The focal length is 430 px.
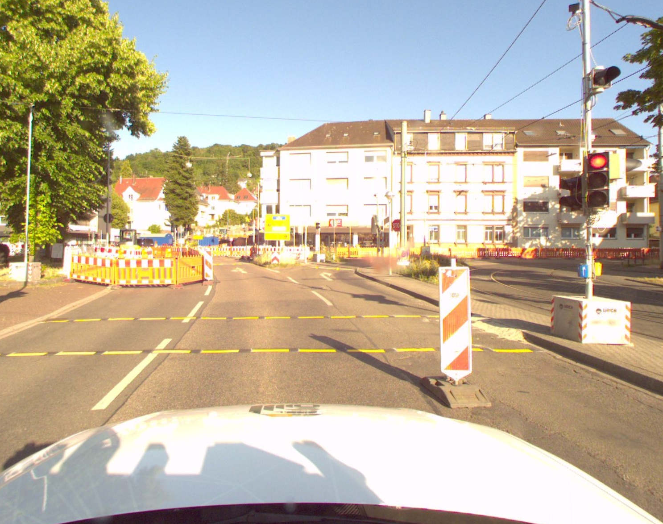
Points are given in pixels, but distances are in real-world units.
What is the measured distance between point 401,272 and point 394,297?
304 inches

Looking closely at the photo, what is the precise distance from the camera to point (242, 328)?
303 inches

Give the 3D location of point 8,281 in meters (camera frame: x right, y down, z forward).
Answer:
(-10.69, 0.67, 13.15)

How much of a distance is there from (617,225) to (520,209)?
10179 millimetres

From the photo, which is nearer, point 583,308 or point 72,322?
point 583,308

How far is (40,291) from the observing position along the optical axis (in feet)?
40.9

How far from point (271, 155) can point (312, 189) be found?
21.1 feet

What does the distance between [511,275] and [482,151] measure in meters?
29.4

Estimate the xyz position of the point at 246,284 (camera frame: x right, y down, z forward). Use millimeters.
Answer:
(-3241, 837, 15920)

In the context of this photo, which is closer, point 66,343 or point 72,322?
point 66,343

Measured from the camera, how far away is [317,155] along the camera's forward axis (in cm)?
4886

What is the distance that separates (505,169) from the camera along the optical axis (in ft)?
161

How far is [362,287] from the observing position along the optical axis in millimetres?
14885

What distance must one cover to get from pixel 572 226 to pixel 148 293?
1910 inches

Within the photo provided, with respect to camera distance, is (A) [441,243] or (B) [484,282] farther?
(A) [441,243]

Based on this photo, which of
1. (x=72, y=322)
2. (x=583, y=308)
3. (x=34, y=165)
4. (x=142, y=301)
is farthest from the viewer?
(x=34, y=165)

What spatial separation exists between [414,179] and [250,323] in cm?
4291

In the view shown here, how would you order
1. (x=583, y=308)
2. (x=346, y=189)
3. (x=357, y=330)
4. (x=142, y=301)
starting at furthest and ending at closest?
(x=346, y=189) → (x=142, y=301) → (x=357, y=330) → (x=583, y=308)

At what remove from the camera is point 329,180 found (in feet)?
161

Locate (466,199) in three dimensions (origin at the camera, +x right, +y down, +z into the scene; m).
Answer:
(14.44, -6.78, 49.11)

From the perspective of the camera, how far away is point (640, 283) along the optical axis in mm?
19431

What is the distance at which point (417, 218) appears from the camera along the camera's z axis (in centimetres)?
4869

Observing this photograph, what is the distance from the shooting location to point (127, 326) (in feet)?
25.4
